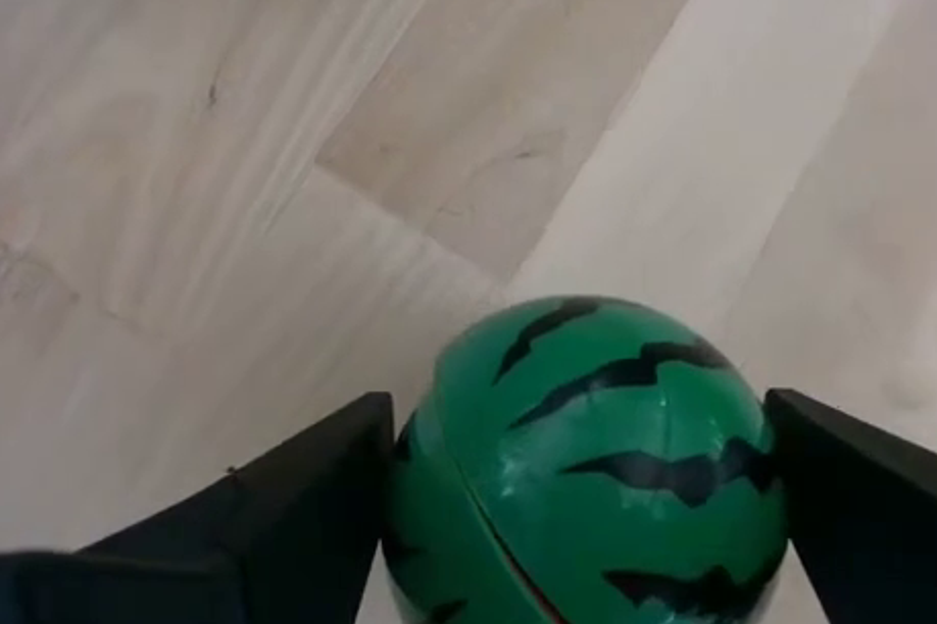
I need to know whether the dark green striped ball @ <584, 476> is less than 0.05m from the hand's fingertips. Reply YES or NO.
YES
